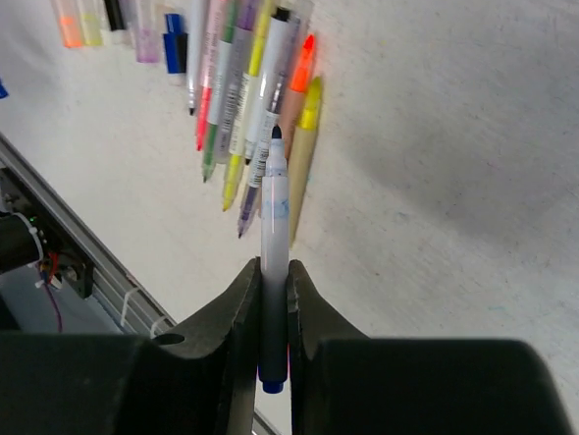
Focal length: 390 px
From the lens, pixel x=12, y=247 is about 435mm away.
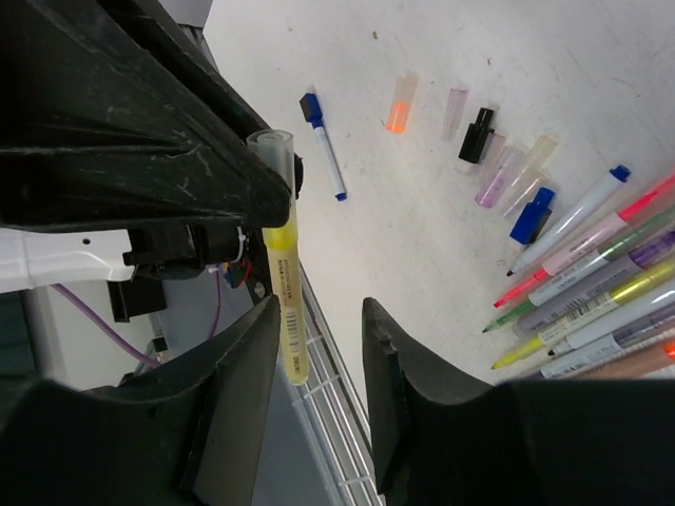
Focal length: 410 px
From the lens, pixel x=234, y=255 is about 502mm away.
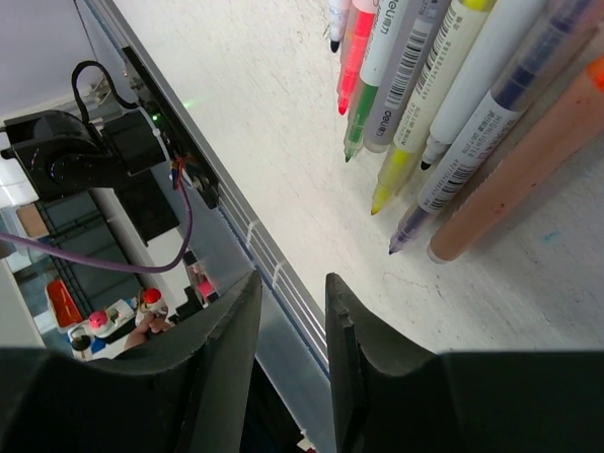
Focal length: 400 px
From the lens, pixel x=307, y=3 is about 149mm away.
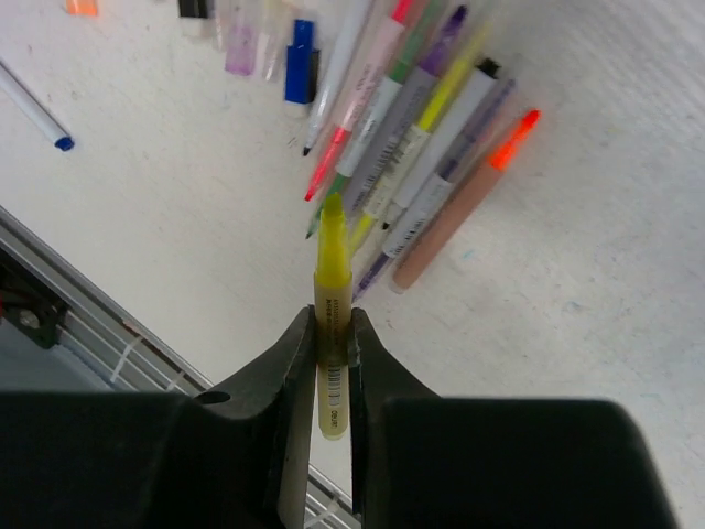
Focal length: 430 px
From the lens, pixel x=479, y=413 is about 34mm away.
